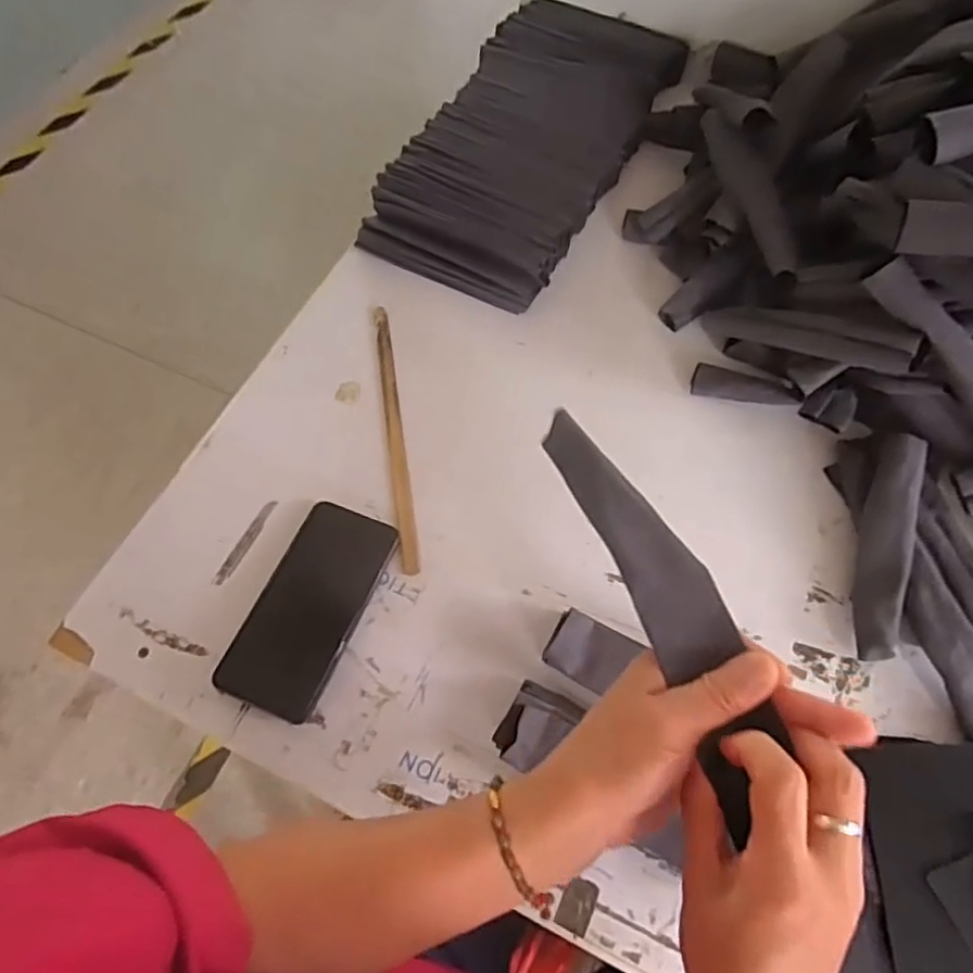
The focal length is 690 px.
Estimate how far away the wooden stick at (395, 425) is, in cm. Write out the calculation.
Opposite edges: (377, 307), (412, 575)
True size ~ 24.1 cm
Apparent size = sqrt((412 - 377)**2 + (575 - 307)**2) = 270 px
Distance = focal length * true size / apparent size = 690 * 24.1 / 270 = 61.6 cm
